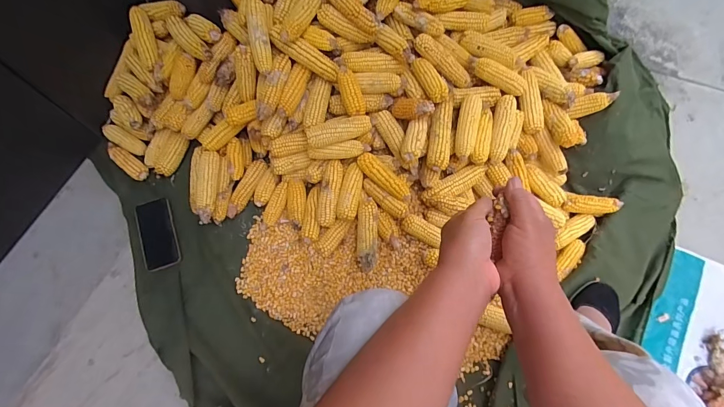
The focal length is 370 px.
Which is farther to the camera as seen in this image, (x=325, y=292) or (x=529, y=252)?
(x=325, y=292)

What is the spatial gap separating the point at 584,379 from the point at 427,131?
1.933ft

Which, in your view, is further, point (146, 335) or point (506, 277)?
point (146, 335)

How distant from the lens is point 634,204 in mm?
868

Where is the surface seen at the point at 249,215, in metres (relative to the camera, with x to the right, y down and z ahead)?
(-0.272, 0.030, 0.880)

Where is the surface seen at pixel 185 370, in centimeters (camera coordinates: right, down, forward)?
(-35.4, 33.5, 73.5)

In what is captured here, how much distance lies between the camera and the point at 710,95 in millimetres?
1050

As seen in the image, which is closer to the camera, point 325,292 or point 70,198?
point 325,292

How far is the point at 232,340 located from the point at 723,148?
4.343 ft

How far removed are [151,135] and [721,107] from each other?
1.555 meters

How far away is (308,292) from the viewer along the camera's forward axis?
2.642ft

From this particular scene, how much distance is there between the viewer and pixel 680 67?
3.606 feet

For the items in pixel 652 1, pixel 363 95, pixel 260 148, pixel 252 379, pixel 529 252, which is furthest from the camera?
pixel 652 1

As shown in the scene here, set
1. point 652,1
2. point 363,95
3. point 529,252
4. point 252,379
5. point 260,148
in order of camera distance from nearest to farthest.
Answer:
point 529,252, point 252,379, point 363,95, point 260,148, point 652,1

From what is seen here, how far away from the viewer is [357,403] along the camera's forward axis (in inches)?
10.99

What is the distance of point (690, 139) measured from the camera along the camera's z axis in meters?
0.985

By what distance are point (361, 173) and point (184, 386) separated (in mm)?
564

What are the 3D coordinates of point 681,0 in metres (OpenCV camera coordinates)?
(1.033, -0.657, 1.181)

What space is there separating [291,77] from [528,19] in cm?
58.8

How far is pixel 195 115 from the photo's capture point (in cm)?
86.8

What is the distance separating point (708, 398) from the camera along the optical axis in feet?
2.406

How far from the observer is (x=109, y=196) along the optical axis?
944mm

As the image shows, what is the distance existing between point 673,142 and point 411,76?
0.756 metres
